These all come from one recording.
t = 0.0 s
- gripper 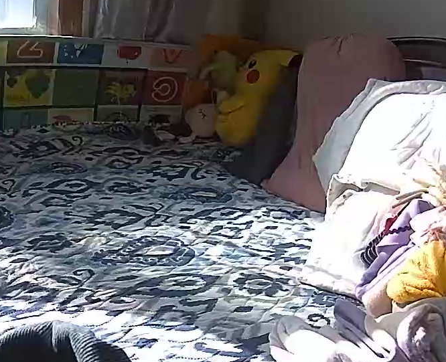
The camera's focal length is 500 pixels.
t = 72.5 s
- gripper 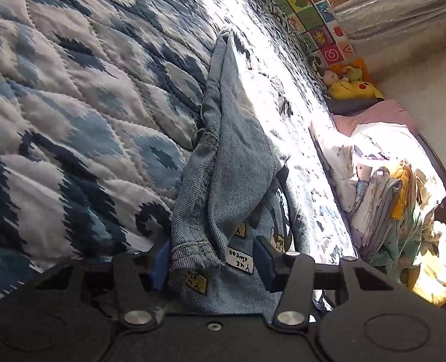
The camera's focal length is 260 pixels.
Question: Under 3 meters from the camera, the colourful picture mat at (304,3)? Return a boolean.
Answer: true

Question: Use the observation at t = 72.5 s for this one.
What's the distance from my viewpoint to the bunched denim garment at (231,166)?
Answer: 0.20 meters, roughly.

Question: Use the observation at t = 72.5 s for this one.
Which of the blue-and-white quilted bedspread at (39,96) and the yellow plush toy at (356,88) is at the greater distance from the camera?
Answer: Farther: the yellow plush toy

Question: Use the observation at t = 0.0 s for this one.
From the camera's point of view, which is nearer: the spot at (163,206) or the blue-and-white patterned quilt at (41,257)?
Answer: The blue-and-white patterned quilt at (41,257).

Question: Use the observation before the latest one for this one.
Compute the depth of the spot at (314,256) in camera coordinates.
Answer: Approximately 1.07 meters.

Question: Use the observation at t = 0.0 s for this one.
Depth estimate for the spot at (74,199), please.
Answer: Depth: 1.25 meters.

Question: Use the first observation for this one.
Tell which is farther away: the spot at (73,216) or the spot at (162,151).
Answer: the spot at (162,151)

